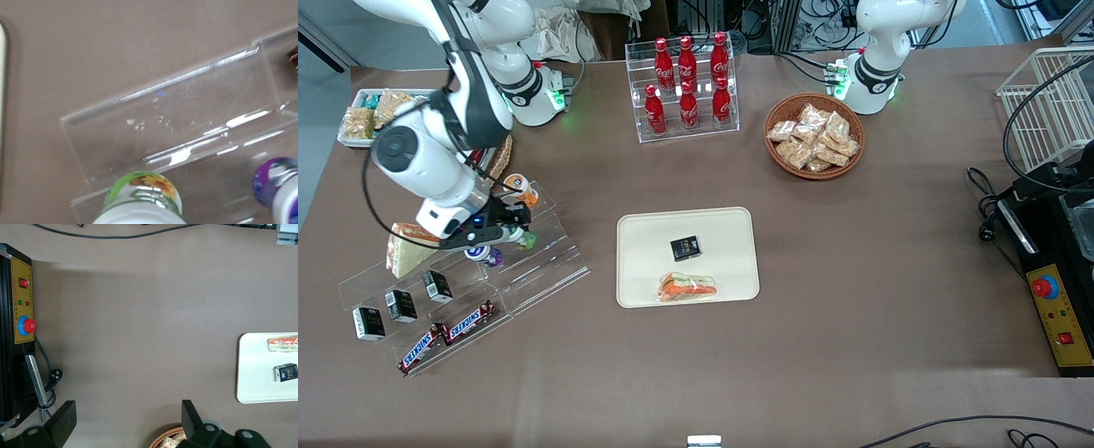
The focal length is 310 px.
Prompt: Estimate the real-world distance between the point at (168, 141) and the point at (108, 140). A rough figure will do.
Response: 7 cm

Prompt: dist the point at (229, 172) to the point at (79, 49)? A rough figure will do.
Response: 23 cm

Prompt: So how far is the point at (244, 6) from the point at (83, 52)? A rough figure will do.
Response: 19 cm

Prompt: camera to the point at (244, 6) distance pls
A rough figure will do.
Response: 36 cm

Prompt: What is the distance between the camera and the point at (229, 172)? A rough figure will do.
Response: 36 cm

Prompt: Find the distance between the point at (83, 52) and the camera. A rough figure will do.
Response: 37 cm

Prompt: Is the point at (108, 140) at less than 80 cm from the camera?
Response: Yes

